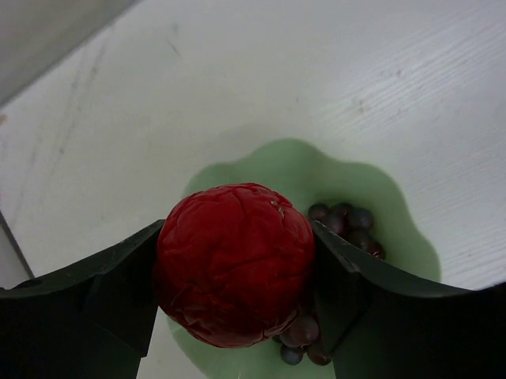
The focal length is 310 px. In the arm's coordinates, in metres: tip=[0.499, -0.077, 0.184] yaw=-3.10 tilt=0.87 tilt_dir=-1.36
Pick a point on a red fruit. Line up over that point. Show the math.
Red fruit: pixel (232, 272)
Going straight down, the gripper lands at: (237, 228)
Error right in the image ≈ 0.011 m
Error up in the image ≈ -0.006 m
Image right, in the arm's axes = (cos(yaw), sin(yaw)) = (cos(-3.10), sin(-3.10)) = (-0.999, -0.042)
Image up, in the arm's axes = (-sin(yaw), cos(yaw)) = (0.042, -0.999)
Move = error right × image right + error up × image up = 0.011 × (-0.999, -0.042) + (-0.006) × (0.042, -0.999) = (-0.011, 0.006) m
Goal = tip + move = (0.499, -0.077) + (-0.011, 0.006) = (0.488, -0.071) m
Distance to move = √((-0.011)² + 0.006²) = 0.013 m
Lined up before moving (within 0.02 m)? 0.013 < 0.02, so yes
